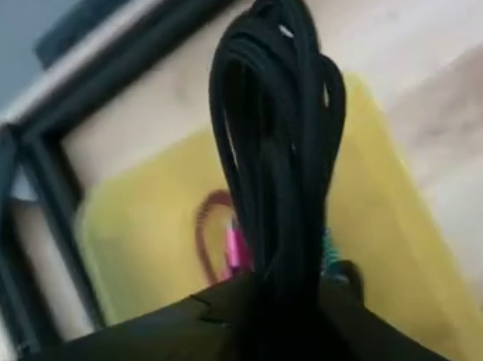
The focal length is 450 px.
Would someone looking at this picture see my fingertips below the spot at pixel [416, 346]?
No.
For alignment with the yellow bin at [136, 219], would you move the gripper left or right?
Left, that's it.
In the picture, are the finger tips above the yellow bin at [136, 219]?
No.
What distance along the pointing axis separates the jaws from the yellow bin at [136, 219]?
It's 0.149 m.
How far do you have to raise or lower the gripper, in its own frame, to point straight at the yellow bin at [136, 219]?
It's 0.037 m down in the gripper's frame.
